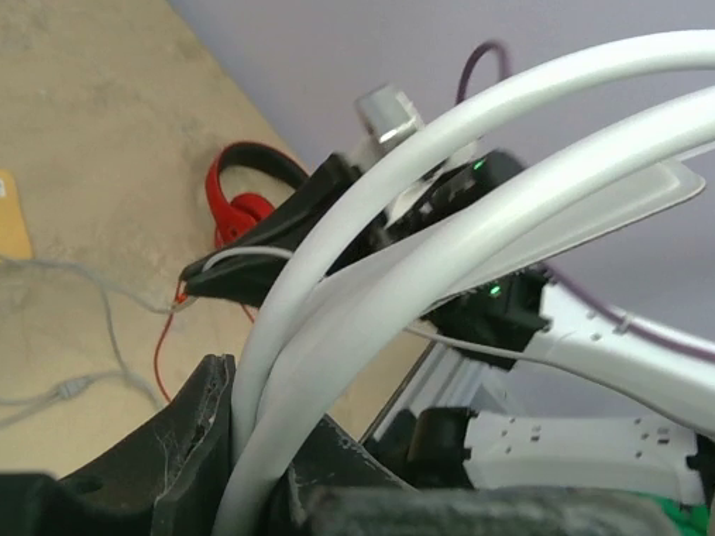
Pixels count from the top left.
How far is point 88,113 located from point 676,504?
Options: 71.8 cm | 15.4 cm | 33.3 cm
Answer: 71.8 cm
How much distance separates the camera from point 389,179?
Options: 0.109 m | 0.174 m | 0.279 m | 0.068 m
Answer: 0.109 m
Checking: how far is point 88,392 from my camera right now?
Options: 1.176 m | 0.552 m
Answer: 0.552 m
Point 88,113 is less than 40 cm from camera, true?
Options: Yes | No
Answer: No
